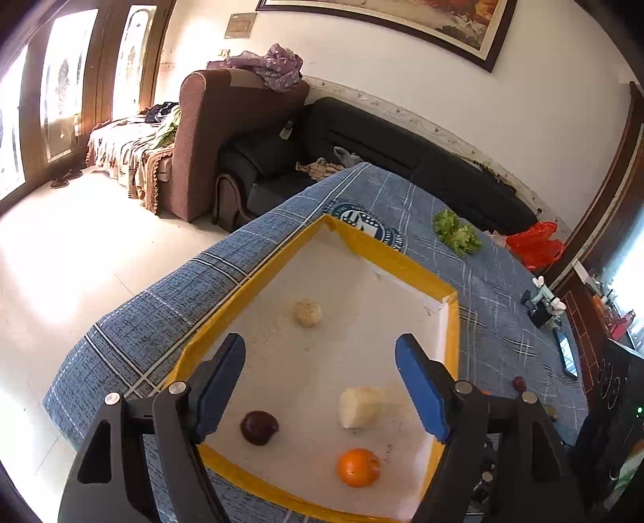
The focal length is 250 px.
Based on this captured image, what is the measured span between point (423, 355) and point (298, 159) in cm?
151.1

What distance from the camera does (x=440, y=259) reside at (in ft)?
1.450

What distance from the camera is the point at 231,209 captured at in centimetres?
130.0

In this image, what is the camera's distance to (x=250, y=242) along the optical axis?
0.302 meters

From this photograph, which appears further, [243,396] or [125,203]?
[125,203]

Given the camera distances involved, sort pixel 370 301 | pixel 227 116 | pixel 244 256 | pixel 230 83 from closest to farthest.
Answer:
pixel 244 256 → pixel 370 301 → pixel 230 83 → pixel 227 116

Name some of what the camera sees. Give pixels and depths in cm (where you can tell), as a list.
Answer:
- dark plum (260, 427): 14.6 cm
- phone (566, 354)
- blue checked tablecloth (161, 314): 19.1 cm
- small pale ball (307, 313): 24.4 cm
- tray (387, 258): 34.0 cm
- red bag (535, 243)

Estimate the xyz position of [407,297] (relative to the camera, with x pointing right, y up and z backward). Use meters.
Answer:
(0.123, -0.039, -0.332)

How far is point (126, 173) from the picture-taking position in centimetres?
122.1

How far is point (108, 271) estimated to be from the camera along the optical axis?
3.024 feet

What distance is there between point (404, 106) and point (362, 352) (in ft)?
5.573

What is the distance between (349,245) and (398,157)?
4.172 ft

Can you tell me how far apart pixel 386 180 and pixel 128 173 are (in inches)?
64.79

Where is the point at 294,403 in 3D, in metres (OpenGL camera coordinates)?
(-0.023, -0.113, -0.188)

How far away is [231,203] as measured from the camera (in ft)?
4.202

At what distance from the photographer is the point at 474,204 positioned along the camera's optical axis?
50.71 inches

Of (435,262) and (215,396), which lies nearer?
(215,396)

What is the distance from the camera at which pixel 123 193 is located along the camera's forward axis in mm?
1330
